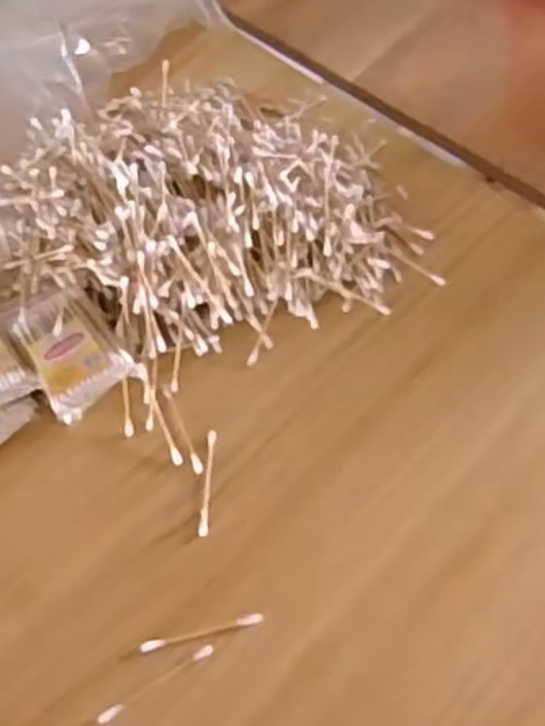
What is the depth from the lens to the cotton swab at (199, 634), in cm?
56.4
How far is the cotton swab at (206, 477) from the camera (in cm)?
62.2
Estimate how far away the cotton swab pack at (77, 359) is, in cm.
64.2
